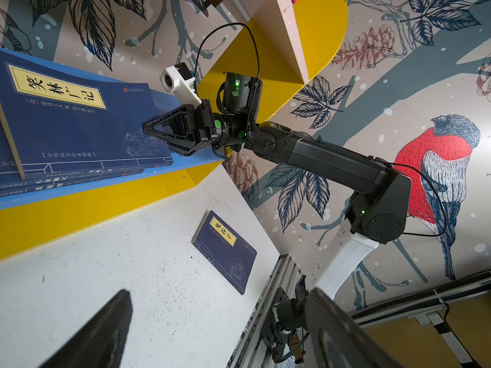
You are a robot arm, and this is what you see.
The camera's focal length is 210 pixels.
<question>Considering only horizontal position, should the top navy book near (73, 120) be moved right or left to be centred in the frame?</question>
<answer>right</answer>
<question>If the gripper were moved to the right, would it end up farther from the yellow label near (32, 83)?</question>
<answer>yes</answer>
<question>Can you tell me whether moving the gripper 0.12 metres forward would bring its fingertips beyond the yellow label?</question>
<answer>no</answer>
